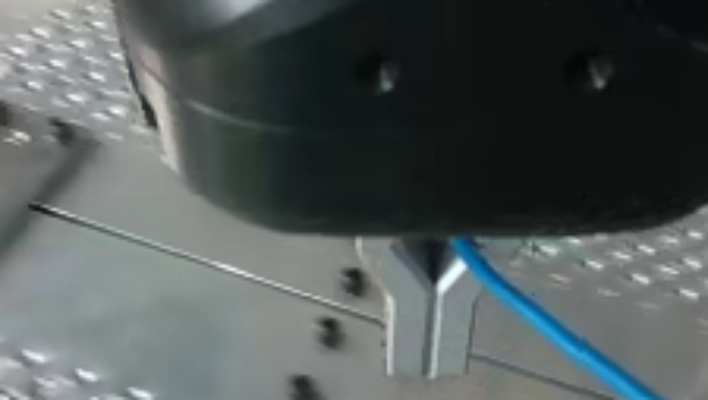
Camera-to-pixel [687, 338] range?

37.9 centimetres

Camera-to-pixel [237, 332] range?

34.9 centimetres

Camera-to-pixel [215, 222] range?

39.3 centimetres

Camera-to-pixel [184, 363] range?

33.5 centimetres

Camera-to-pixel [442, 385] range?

34.3 centimetres

